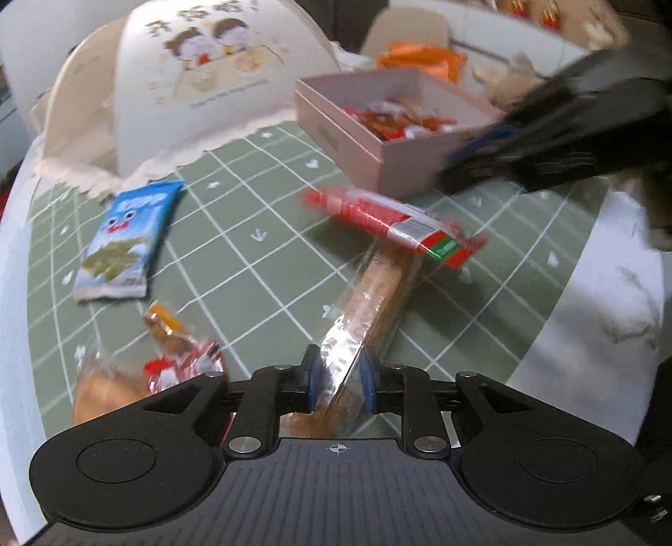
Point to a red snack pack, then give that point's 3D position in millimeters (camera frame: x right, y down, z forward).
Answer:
[378, 219], at (26, -37, 196)

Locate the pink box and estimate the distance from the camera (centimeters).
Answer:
(345,139), 27.8 centimeters

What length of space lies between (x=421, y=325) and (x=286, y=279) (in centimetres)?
10.4

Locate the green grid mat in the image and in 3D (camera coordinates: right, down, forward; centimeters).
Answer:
(252, 202), at (-8.0, -7.2, 28.7)

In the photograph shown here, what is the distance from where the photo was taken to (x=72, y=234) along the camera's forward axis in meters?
0.272

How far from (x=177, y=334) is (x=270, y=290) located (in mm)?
75

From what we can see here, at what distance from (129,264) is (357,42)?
173.3cm

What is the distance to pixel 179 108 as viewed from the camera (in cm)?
32.6

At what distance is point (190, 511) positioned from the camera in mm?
40

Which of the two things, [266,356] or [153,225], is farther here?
[153,225]

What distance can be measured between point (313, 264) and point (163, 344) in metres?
0.128

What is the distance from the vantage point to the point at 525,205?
0.293m

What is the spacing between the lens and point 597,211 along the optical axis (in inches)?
11.75

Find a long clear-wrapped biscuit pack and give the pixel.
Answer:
(378, 286)

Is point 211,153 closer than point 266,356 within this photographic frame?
No

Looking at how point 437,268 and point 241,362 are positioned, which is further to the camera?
point 437,268

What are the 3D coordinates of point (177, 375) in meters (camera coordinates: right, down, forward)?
(-0.106, 0.066, 0.184)

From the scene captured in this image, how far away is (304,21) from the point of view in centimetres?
36.9

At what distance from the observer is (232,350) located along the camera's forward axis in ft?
0.654

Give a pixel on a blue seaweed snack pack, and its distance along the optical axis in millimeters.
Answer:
(122, 240), 238 millimeters

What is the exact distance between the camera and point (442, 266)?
0.242m

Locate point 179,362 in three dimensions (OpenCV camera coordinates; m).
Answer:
(-0.106, 0.057, 0.188)

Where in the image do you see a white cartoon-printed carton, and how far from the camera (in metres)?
[210, 84], 0.336 metres
